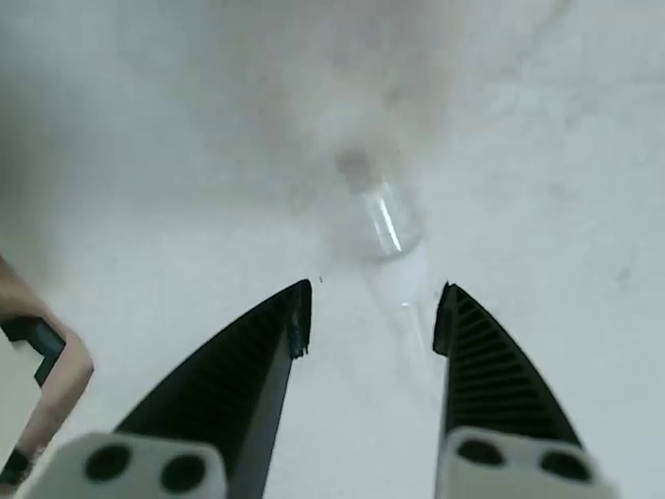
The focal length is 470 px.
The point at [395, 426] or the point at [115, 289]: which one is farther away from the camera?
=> the point at [395, 426]
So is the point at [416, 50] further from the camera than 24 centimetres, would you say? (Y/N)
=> N
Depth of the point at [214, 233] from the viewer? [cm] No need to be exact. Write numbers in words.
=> seventeen centimetres
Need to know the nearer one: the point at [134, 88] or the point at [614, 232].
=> the point at [134, 88]
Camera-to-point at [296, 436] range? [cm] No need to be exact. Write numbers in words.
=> twenty-two centimetres
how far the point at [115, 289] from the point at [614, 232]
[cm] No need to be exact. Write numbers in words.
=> twenty centimetres
